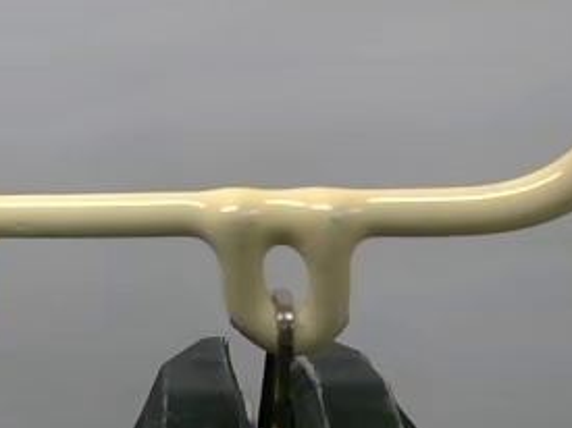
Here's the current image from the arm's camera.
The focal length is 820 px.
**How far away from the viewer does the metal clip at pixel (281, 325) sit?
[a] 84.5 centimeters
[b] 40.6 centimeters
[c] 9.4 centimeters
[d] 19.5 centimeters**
c

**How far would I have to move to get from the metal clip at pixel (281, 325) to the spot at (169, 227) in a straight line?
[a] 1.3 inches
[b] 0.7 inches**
b

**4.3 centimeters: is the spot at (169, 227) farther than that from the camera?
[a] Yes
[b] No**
a

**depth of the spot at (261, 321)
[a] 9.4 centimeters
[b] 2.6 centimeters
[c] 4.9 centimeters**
a

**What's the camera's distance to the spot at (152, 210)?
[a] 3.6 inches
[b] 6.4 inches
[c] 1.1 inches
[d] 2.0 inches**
a

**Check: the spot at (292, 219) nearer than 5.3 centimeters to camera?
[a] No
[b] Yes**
a

